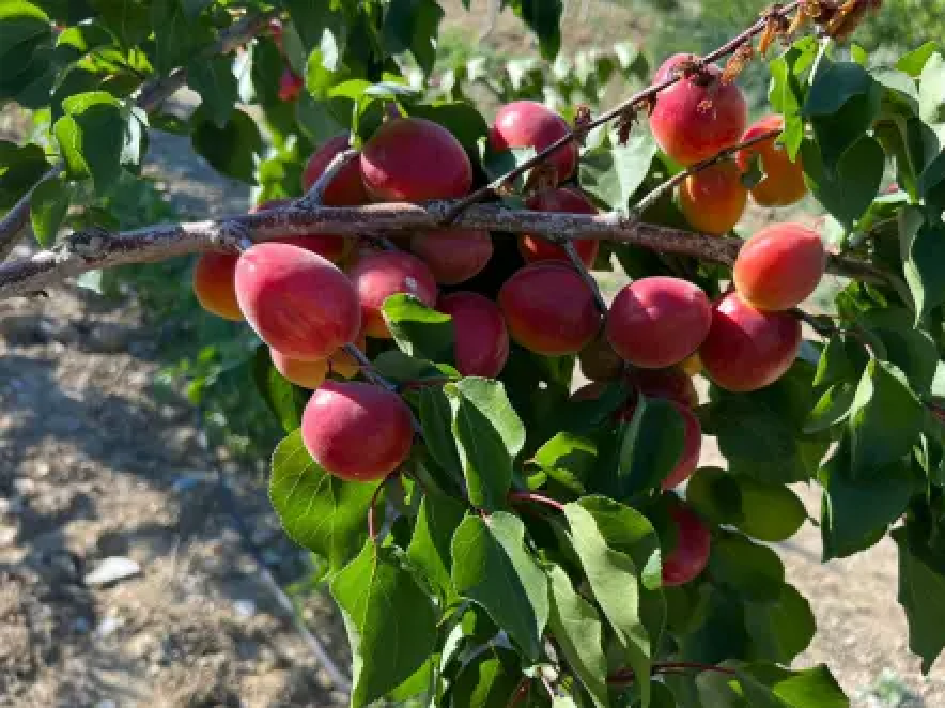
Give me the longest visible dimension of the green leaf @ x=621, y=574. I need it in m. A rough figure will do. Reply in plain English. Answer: The overall length of the green leaf @ x=621, y=574 works out to 0.07 m.
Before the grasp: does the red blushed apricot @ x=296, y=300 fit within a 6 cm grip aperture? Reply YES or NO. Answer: YES.
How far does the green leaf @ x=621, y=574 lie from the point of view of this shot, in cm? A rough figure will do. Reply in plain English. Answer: The camera sees the green leaf @ x=621, y=574 at a depth of 67 cm.
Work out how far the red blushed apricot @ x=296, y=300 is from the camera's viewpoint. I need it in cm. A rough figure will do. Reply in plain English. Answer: In camera coordinates, the red blushed apricot @ x=296, y=300 has a depth of 71 cm.
